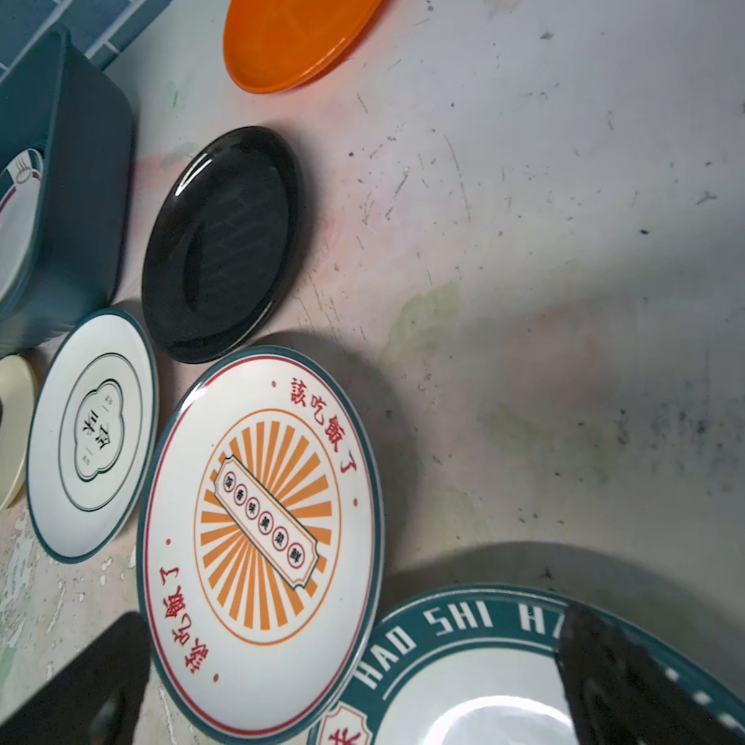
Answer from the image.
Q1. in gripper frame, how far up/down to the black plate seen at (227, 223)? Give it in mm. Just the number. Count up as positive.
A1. 53

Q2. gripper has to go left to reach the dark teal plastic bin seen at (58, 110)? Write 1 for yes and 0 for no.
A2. 1

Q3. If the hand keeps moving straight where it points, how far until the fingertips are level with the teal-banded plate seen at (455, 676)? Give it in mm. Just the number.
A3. 37

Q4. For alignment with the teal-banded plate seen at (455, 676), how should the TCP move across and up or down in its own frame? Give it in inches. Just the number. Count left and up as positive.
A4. [-1.7, -3.1]

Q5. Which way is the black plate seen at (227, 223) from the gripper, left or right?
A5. left

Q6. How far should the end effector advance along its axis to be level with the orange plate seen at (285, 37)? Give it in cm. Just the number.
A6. 30.5

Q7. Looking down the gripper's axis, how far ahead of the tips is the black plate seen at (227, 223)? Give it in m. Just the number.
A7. 0.246

